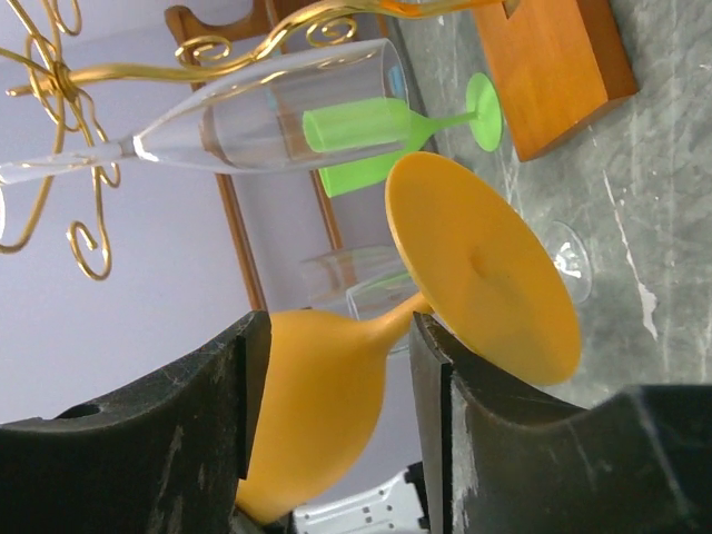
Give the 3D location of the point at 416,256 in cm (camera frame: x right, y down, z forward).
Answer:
(1.7, -0.3, 13.6)

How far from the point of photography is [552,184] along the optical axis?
0.380m

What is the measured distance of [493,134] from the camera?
0.453 m

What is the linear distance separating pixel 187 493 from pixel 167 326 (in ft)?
2.555

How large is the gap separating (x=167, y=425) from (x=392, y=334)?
0.321ft

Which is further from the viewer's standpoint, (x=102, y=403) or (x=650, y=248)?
(x=650, y=248)

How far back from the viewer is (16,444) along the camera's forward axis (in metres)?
0.043

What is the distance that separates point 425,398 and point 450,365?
0.50 inches

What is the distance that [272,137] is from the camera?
23.2cm

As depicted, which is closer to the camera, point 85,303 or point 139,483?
point 139,483

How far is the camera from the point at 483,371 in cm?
9.6

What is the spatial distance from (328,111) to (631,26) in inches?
6.78

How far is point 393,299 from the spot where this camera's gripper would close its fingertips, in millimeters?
213

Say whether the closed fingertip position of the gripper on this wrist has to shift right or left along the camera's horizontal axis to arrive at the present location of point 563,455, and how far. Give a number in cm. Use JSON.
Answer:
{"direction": "right", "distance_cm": 2.4}

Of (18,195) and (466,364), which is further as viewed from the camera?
(18,195)

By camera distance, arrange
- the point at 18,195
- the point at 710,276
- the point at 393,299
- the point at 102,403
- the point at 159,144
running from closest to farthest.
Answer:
the point at 102,403 → the point at 159,144 → the point at 710,276 → the point at 393,299 → the point at 18,195

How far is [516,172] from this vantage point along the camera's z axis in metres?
0.431

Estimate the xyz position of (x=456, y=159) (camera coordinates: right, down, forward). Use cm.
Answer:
(11.9, -12.7, 57.0)

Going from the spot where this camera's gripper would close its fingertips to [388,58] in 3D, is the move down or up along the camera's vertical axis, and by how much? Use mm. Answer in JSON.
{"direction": "up", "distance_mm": 120}

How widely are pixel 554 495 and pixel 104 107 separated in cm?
92.5

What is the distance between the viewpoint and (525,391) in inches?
3.33

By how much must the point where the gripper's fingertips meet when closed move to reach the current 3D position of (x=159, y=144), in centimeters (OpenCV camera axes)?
(-8.6, -7.5, 7.3)

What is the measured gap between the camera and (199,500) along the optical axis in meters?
0.084

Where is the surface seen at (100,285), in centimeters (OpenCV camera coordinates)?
(-42.2, 3.0, 79.7)

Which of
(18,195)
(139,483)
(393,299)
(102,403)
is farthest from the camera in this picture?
(18,195)

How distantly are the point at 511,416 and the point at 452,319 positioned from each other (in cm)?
6.1

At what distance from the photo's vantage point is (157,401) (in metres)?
0.081
